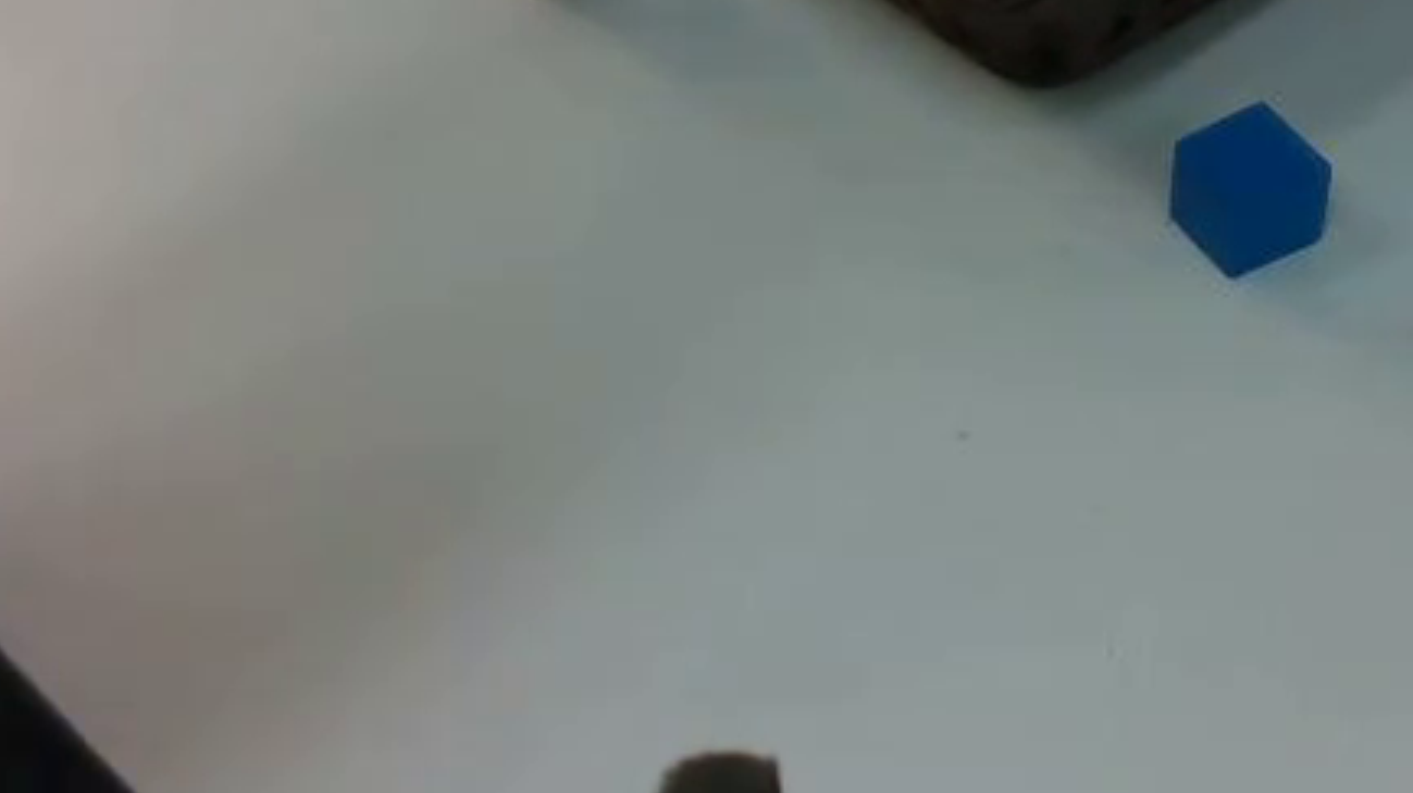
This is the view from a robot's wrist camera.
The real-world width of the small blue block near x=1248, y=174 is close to 4.2 cm.
